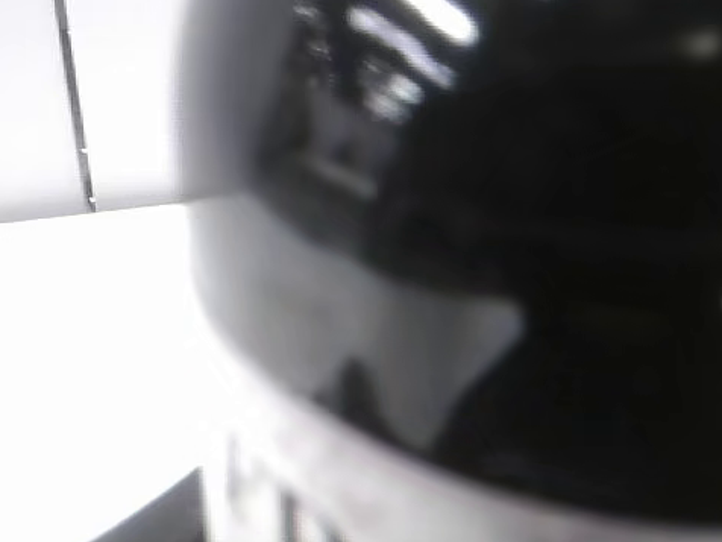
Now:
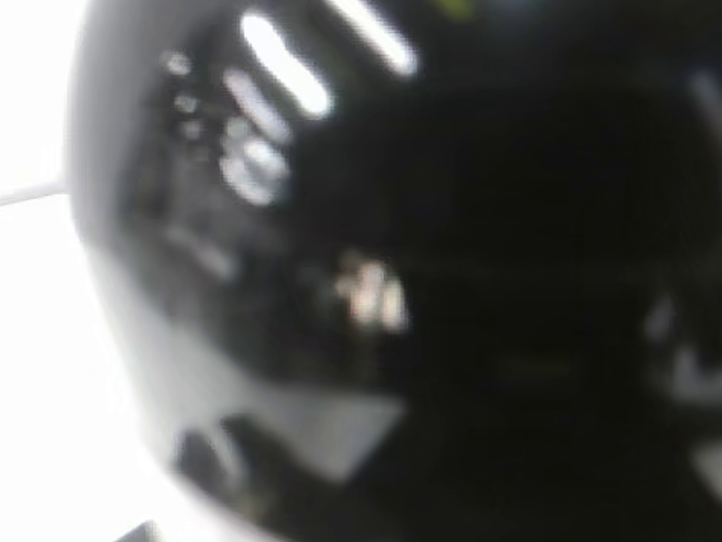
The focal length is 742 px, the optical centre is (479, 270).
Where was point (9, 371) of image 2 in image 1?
out of view
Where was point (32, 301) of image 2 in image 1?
out of view
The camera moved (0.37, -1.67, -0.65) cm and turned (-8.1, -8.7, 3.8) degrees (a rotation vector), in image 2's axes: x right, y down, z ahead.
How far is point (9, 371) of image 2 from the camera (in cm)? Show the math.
In image 1: out of view, so can't triangulate
Estimated depth ≈ 21.3 cm
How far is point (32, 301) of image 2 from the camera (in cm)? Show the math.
In image 1: out of view, so can't triangulate
Estimated depth ≈ 23.5 cm
